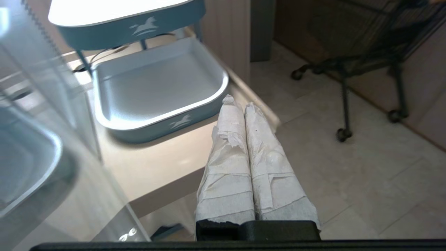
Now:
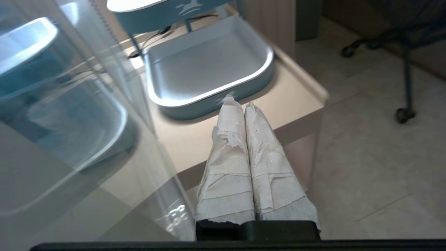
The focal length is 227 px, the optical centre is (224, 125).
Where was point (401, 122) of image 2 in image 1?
[341, 141]
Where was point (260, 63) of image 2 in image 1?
[217, 86]
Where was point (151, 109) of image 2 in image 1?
[97, 131]
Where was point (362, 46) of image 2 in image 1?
[309, 71]
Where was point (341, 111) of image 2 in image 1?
[291, 129]
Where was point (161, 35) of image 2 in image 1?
[113, 50]
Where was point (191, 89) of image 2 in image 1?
[145, 110]
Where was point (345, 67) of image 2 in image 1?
[294, 89]
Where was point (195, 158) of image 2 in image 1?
[148, 185]
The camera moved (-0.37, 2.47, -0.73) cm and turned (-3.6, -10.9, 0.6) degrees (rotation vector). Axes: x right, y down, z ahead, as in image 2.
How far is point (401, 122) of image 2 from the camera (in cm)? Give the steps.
Match in image 1: (341, 141)
Lens distortion: small
Without the rotation = (341, 141) rotated by (3.6, 10.9, -0.6) degrees = (402, 126)
Shift in y = 126 - 122 = 4 px, too small to triangulate
Estimated depth ≈ 145.0 cm
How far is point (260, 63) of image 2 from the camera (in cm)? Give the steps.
Match in image 1: (217, 86)
Lens distortion: small
Without the rotation = (217, 86) rotated by (3.6, 10.9, -0.6) degrees = (260, 70)
Shift in y = 70 - 63 = 7 px, too small to triangulate
Estimated depth ≈ 65.3 cm
